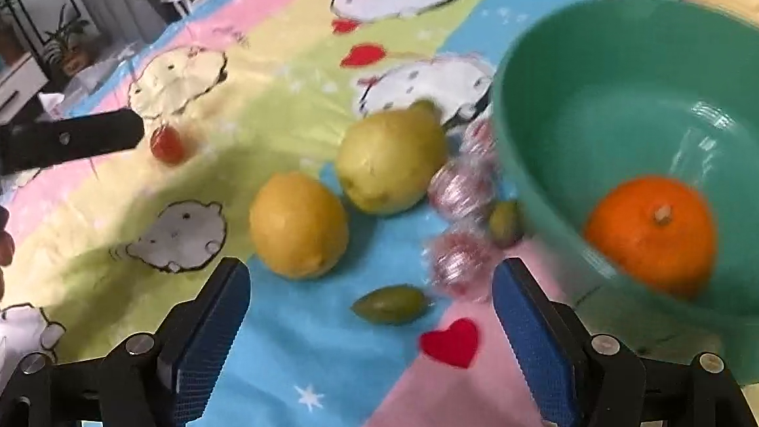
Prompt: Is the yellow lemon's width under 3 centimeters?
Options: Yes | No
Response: No

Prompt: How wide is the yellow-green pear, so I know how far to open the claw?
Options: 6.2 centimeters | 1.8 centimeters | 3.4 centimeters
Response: 6.2 centimeters

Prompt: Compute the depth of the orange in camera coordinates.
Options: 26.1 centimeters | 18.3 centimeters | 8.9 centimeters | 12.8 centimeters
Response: 12.8 centimeters

